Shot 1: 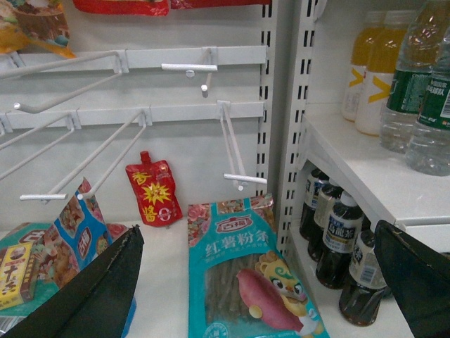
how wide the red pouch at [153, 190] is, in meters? 0.091
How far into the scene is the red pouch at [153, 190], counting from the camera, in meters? 0.616
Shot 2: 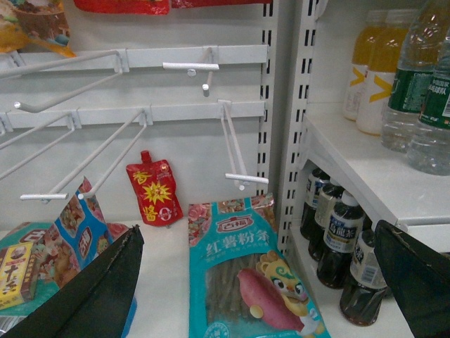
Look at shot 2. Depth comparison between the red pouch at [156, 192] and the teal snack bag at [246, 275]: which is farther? red pouch
